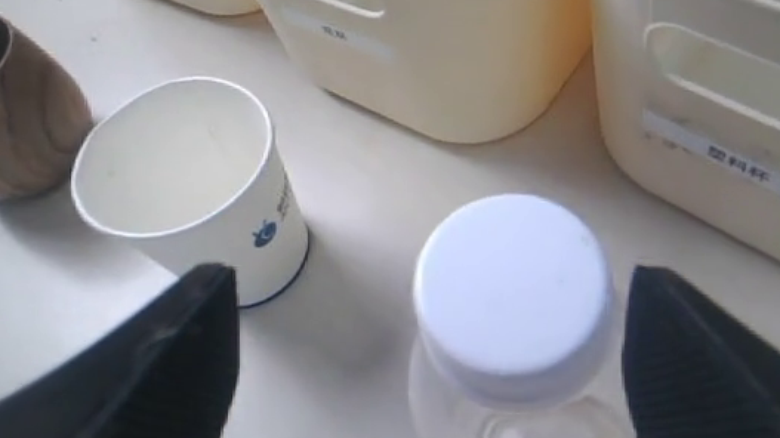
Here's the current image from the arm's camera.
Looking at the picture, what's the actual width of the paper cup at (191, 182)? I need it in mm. about 96 mm
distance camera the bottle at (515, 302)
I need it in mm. about 137 mm
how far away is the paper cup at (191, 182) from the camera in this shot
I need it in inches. about 12.8 in
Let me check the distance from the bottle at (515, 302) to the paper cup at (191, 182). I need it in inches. about 8.9 in
